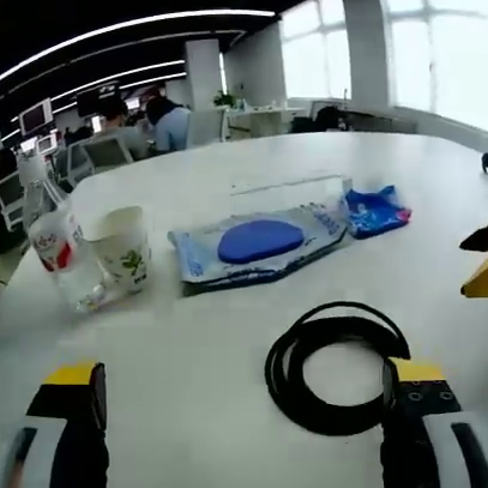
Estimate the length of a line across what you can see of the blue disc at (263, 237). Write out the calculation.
True span ≈ 11.0 cm
Edge pixels: (217, 249), (300, 229)
Span in pixels = sqrt((300 - 217)^2 + (249 - 229)^2) = 85 px
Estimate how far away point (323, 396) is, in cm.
15.8
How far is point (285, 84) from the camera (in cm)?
374.4
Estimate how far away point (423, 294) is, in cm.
21.8
